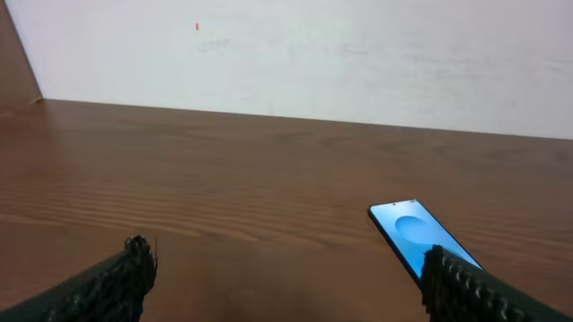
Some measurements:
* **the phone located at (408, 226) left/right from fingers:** Right by 141 millimetres
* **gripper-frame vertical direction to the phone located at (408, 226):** Down
